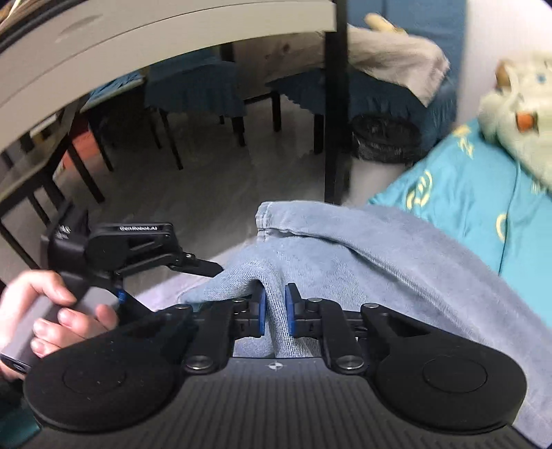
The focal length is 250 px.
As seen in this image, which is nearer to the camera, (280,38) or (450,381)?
(450,381)

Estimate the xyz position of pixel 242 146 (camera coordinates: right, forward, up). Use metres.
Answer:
(-0.166, 1.181, 0.367)

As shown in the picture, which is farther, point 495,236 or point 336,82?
point 336,82

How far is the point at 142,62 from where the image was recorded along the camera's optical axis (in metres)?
0.324

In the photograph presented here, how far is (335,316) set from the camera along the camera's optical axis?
8.3 centimetres

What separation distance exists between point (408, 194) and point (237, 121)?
1017 millimetres

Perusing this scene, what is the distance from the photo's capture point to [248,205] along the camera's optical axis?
88.4 cm

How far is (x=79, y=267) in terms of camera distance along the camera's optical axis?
17.0cm

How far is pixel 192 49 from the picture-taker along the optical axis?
35.8 cm

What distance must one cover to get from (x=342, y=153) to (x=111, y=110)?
4.209 feet

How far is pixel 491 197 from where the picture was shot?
275 millimetres

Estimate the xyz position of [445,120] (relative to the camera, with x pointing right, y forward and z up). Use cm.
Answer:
(61.1, 73.5, 37.8)

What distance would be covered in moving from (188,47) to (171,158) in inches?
36.62

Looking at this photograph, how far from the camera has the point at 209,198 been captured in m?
0.935

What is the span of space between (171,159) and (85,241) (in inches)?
44.34

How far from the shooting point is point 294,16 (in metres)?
0.394

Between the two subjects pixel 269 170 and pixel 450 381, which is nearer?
pixel 450 381

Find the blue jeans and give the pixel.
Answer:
(362, 263)
